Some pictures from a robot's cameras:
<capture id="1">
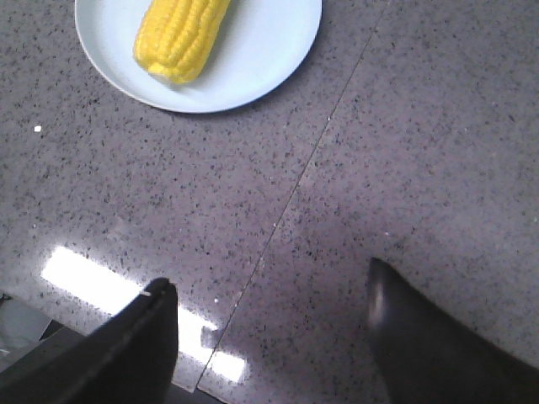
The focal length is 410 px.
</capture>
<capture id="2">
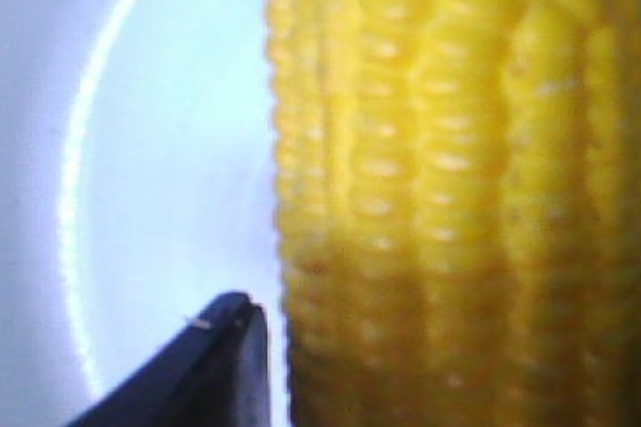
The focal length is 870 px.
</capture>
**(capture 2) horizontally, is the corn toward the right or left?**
right

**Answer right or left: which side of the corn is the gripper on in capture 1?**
right

